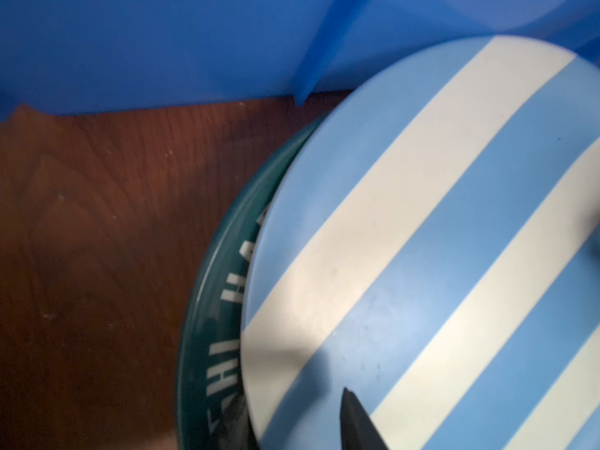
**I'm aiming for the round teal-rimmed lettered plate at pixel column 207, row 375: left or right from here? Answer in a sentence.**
To reach the round teal-rimmed lettered plate at pixel column 207, row 375, the hand has to go left.

